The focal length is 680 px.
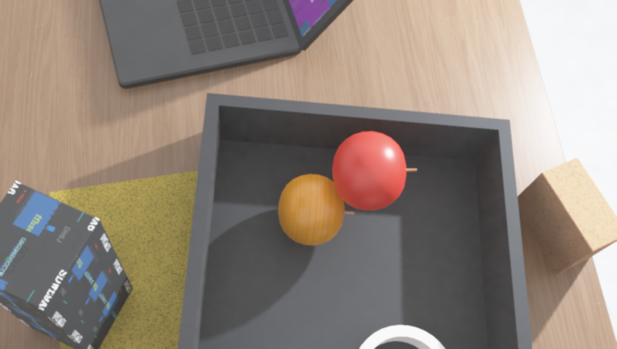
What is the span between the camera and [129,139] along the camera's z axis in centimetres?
70.7

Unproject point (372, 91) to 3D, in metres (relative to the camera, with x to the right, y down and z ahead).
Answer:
(0.072, -0.093, 0.763)

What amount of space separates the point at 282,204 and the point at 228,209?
7.2 centimetres

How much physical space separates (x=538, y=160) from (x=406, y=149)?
0.153 meters

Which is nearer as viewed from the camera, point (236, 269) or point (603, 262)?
point (236, 269)

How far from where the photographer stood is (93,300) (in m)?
0.539

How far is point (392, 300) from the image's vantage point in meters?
0.663

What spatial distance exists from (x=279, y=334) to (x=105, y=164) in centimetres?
24.6

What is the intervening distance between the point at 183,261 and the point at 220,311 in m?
0.062

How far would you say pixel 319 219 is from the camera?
624mm

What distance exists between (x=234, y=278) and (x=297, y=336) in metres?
0.081

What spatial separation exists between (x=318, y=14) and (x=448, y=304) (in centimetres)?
33.3

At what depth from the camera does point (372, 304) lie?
66.0 centimetres

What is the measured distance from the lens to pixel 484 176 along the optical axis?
703 mm

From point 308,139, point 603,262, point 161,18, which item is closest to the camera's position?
point 308,139

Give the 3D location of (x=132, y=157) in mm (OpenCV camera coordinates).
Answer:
(-181, -18, 699)

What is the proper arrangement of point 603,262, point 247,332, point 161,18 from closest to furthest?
point 247,332
point 161,18
point 603,262

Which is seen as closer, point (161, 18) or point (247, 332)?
point (247, 332)

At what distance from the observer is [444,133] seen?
68.3 centimetres

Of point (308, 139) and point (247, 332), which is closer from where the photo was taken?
point (247, 332)

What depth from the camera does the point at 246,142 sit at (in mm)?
716

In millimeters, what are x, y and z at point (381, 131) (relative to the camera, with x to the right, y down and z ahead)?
(74, -43, 685)

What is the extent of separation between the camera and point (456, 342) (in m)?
0.653
